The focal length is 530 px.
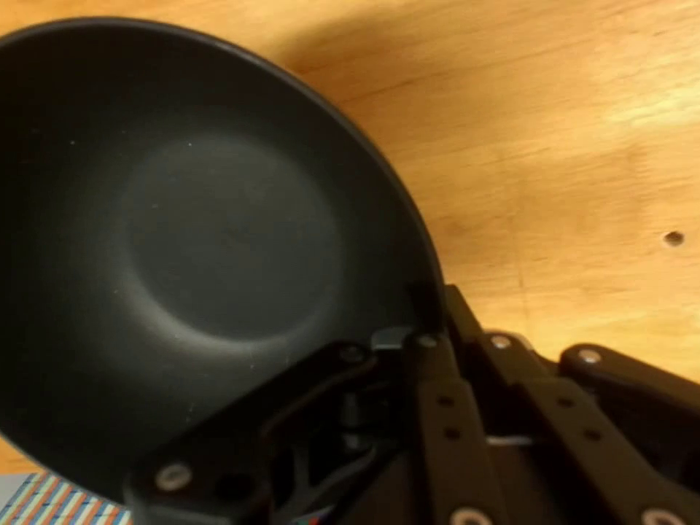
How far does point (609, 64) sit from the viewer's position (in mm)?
257

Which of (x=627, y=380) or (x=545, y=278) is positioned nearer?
(x=627, y=380)

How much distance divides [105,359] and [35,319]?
34 millimetres

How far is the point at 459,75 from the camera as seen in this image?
0.271 meters

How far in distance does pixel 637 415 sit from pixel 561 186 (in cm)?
20.0

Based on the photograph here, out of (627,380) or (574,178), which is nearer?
(627,380)

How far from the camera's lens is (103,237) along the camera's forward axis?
217 millimetres

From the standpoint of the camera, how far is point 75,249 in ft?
0.698

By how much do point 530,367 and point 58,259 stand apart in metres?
0.182

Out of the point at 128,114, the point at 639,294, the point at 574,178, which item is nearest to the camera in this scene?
the point at 128,114

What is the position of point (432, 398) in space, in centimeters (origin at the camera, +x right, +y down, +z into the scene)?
(1.5, 2.5, 9.9)

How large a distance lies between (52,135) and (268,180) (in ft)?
0.244

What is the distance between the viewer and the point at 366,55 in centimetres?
27.5

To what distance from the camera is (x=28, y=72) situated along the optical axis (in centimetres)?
14.3

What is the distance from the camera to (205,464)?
0.087 metres

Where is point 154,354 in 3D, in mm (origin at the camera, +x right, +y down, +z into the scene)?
(-89, 41, 239)

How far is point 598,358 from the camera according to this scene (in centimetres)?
12.0

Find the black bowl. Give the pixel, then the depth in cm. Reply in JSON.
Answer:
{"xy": [230, 233], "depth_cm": 21.8}
